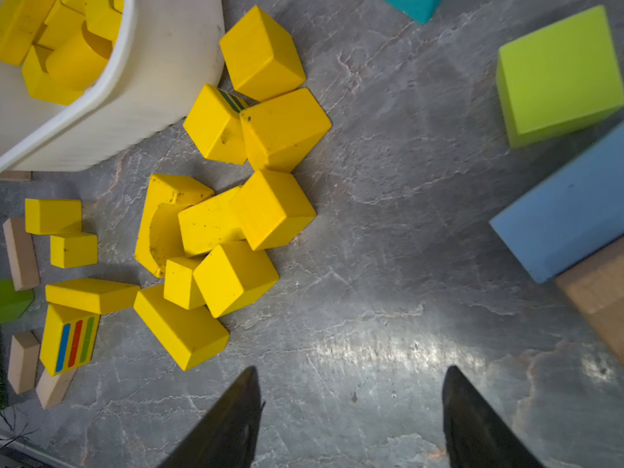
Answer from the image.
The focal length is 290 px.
Question: what depth is pixel (256,329) at
(in cm) Tell me briefly.
Answer: The image puts pixel (256,329) at a depth of 20.2 centimetres.

Question: between pixel (568,306) and pixel (351,328) which is further from camera
Use a full sentence.
Answer: Out of pixel (568,306) and pixel (351,328), the one further from the camera is pixel (351,328).

Question: Find the distance between pixel (284,421) and the camera. (in cm) Tell me briefly.
Answer: In camera coordinates, pixel (284,421) has a depth of 19.4 centimetres.

Question: Which one is deeper in the image, pixel (590,152) or pixel (413,187)? Use a full sentence.
Answer: Comparing pixel (413,187) with pixel (590,152), the object at greater depth is pixel (413,187).

Question: camera to pixel (157,408) distance pls
(in cm) Tell me briefly.
Answer: The camera is separated from pixel (157,408) by 26.9 centimetres.

Question: What is the true 3D distance from pixel (256,329) to pixel (157,408) in cm? Tell me briefly.
Answer: Pixel (256,329) and pixel (157,408) sit about 13.7 centimetres from each other.

